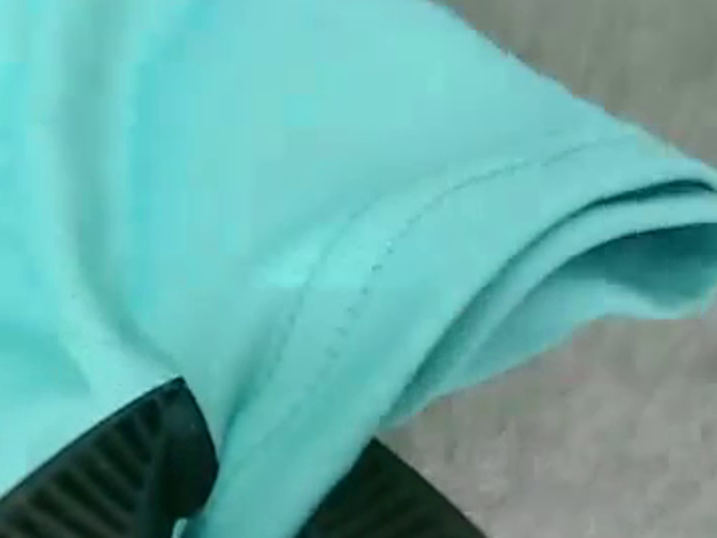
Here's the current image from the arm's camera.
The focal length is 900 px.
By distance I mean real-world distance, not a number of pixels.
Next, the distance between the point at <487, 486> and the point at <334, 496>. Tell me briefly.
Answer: Looks like 0.174 m.
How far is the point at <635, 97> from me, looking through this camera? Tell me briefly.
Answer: Estimated at 0.245 m.
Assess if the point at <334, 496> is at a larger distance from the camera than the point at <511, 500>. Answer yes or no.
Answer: no
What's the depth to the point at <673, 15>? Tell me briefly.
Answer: Estimated at 0.240 m.
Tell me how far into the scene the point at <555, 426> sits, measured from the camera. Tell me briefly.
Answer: 0.271 m, roughly.
